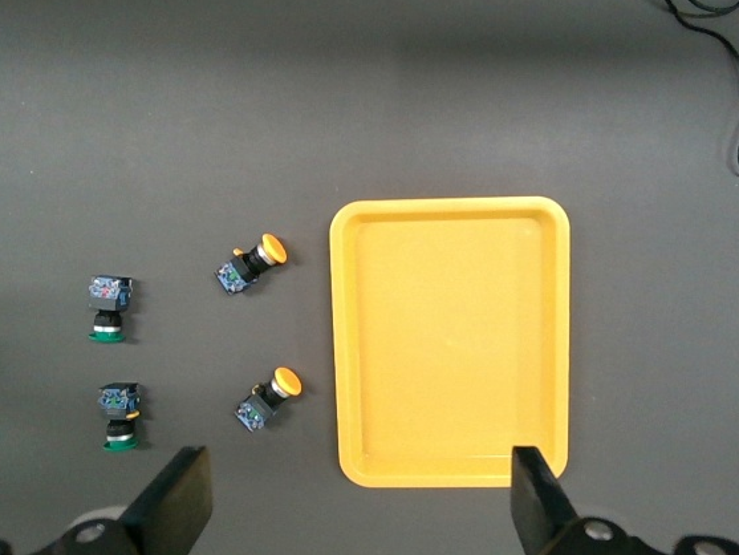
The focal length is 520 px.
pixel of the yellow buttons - (254, 267)
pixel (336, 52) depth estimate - 593 mm
